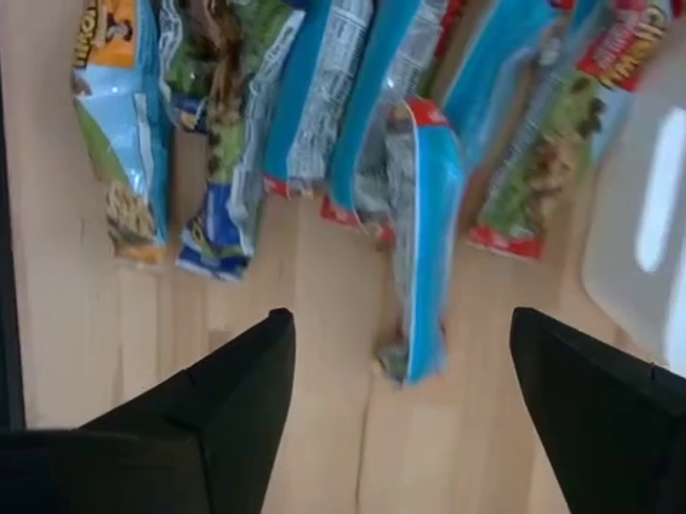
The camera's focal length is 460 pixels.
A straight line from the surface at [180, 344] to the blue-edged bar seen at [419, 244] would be 13.5 cm long.
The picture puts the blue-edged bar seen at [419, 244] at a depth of 18.2 cm.
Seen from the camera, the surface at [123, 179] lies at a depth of 20.1 cm.
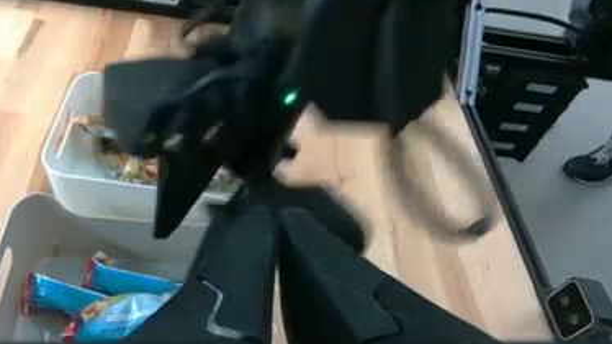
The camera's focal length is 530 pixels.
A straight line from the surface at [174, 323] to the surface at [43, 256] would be 41.4 cm long.
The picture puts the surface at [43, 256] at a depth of 41.8 cm.
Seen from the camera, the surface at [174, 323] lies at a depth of 6.1 cm.
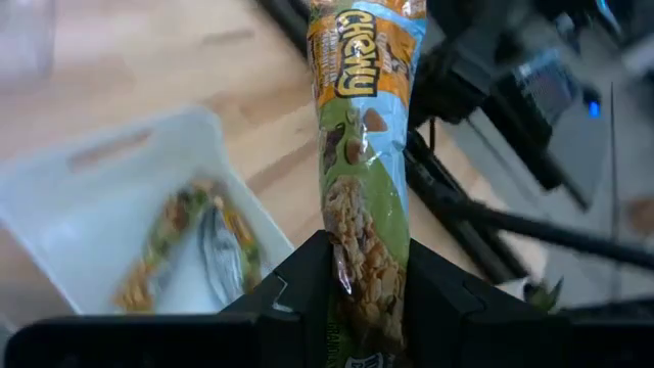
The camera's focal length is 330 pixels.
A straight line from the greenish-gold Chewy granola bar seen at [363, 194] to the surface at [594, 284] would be 295.1 cm long.
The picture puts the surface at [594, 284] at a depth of 229.1 cm.
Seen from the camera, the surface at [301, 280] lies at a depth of 7.1 cm.
